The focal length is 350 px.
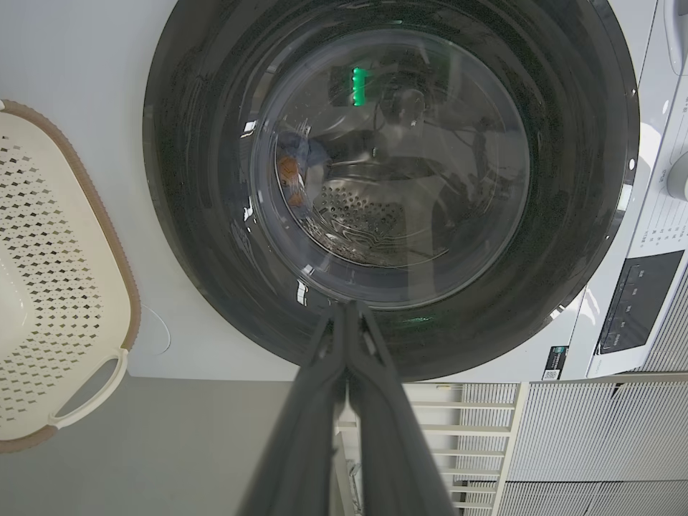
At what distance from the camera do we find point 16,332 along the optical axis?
16.61 inches

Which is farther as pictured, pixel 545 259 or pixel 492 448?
pixel 492 448

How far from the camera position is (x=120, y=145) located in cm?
37.7

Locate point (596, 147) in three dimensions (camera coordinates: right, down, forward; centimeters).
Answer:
(21.7, -9.4, 28.7)

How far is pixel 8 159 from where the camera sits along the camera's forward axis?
356 millimetres

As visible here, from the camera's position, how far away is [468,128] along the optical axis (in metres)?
0.343

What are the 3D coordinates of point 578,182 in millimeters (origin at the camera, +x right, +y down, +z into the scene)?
(211, -68, 303)

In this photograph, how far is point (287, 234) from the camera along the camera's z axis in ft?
1.366

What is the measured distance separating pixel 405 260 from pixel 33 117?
40.1cm

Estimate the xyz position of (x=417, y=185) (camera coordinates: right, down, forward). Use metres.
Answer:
(0.080, -0.079, 0.381)

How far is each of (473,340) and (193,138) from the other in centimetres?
35.7

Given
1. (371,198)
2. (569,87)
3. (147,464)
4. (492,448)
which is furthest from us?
(492,448)

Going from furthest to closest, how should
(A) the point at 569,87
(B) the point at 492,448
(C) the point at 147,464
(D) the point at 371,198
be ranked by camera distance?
(B) the point at 492,448 → (C) the point at 147,464 → (D) the point at 371,198 → (A) the point at 569,87

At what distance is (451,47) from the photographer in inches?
11.76

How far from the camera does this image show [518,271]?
0.357 metres

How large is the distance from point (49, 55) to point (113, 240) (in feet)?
0.656

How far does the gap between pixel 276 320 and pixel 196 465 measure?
22.51 inches

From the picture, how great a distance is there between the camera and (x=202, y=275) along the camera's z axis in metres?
0.388

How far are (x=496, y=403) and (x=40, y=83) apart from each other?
165.8 cm

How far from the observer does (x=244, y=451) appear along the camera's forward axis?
98.0 centimetres

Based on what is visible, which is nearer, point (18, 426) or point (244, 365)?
point (18, 426)

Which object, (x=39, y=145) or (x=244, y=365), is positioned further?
(x=244, y=365)

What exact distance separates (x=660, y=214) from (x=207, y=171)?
474mm
